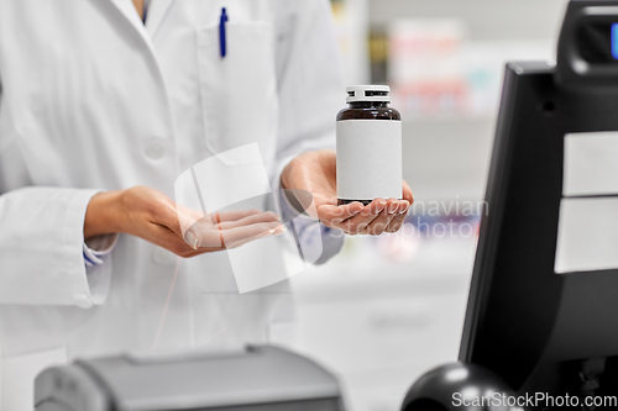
> What's the grasp width for the pen clip? Tell me briefly.
About 0.006 m, judging by the image.
> Give me the longest visible dimension of the white bottle cap. Tell me briefly.
Best guess, 0.035 m.
> What's the span of the amber plastic bottle @ 368,146 along its longest direction? Tell me briefly.
I make the amber plastic bottle @ 368,146 about 0.100 m.
> teleop here, will the amber plastic bottle @ 368,146 fit between the pads at 0.1 m open? (yes/no)
yes
> Estimate which is larger: the lab coat pocket @ 239,88 or the pen clip. Tell me briefly.
That would be the lab coat pocket.
